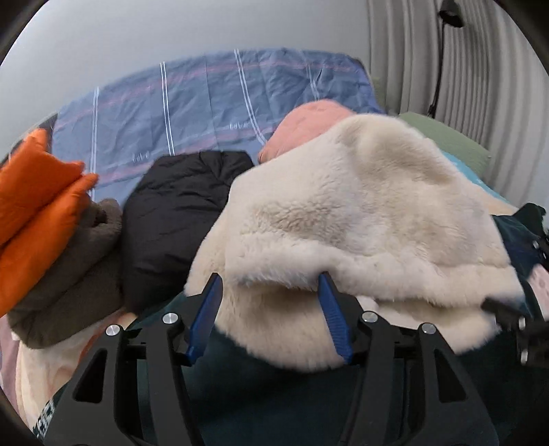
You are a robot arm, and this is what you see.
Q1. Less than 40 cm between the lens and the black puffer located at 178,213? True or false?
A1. True.

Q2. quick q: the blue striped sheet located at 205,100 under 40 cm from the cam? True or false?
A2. False.

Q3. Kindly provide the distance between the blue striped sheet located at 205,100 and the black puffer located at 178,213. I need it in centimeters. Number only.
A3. 62.7

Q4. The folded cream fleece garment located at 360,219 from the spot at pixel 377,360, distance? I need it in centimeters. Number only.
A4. 10.8

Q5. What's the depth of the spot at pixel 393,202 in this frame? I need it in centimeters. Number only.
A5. 14.7

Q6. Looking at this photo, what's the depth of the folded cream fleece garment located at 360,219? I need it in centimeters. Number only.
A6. 14.3

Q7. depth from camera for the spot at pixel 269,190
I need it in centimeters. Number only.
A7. 15.1

